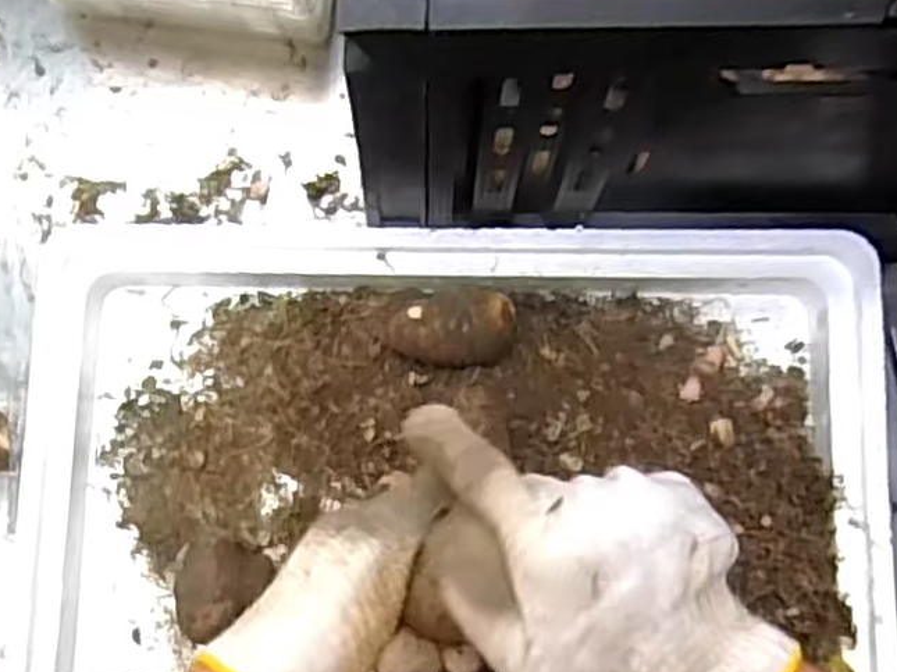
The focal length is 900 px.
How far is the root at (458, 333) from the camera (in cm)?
47.6
